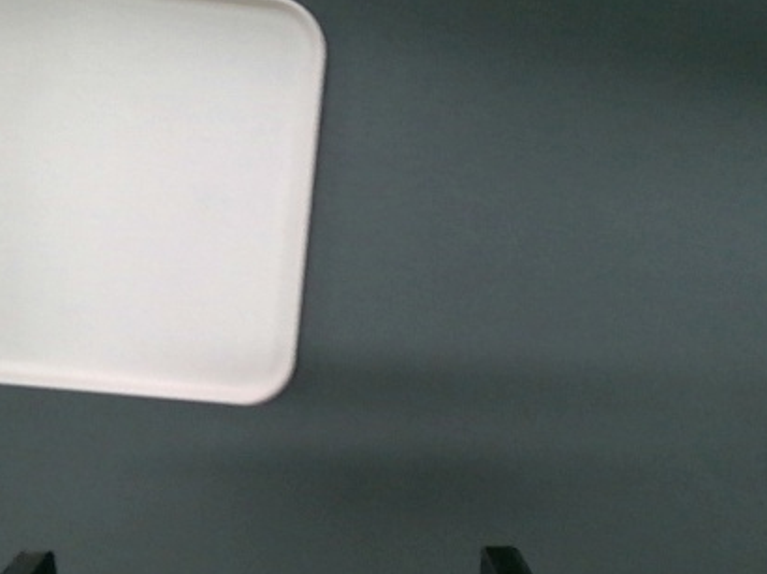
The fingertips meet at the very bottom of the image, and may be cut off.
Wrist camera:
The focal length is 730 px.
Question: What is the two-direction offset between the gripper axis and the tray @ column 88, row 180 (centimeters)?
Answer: 13.6 cm left; 9.1 cm up

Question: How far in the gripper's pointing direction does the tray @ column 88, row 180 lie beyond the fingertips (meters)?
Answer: about 0.334 m

